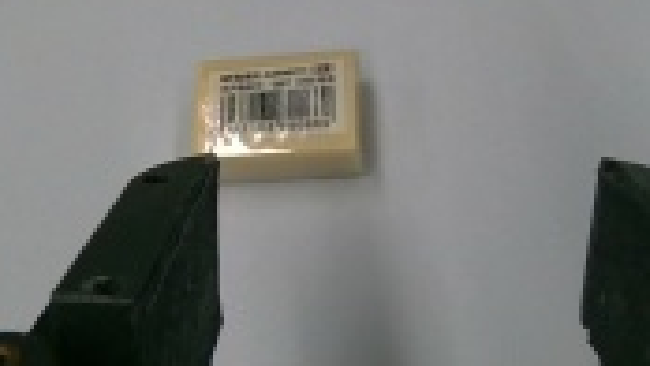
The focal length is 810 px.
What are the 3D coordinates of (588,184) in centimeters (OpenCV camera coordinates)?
(5.1, 0.0, 15.7)

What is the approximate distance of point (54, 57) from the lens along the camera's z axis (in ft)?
0.609

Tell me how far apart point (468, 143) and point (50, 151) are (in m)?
0.089

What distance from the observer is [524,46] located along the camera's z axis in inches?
6.74

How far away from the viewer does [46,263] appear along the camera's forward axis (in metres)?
0.165

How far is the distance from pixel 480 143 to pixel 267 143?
0.141 feet

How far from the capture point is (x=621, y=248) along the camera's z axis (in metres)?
0.091

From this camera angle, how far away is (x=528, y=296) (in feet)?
0.490

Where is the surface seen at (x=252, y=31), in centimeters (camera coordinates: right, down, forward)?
(-1.6, -3.4, 18.2)

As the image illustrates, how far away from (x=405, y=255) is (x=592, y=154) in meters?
0.042

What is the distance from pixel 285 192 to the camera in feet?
0.539

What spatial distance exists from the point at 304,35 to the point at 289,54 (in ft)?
0.060

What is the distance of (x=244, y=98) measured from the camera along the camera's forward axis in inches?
6.28

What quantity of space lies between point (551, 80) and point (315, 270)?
0.062 m

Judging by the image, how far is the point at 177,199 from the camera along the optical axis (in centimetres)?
8.8

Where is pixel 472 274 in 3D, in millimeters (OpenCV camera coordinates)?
(28, 17, 153)

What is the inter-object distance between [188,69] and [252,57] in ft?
0.074

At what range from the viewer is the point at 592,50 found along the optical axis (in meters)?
0.169
